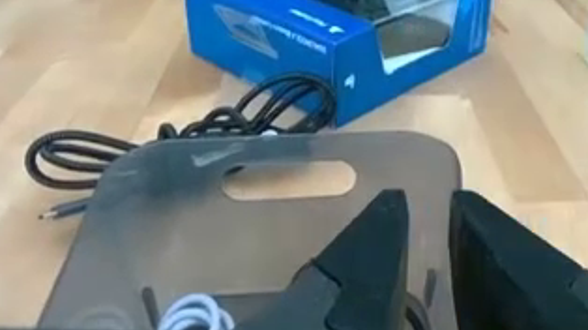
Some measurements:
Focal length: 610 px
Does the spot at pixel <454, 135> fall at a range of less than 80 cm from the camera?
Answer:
yep
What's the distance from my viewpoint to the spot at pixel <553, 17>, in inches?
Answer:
22.9 in
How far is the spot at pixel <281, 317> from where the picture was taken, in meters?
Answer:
0.064 m
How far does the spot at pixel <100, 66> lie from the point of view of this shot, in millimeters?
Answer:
512 mm
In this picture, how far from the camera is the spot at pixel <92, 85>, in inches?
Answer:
19.1 in
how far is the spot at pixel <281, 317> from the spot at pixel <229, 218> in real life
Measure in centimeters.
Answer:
22.0 cm
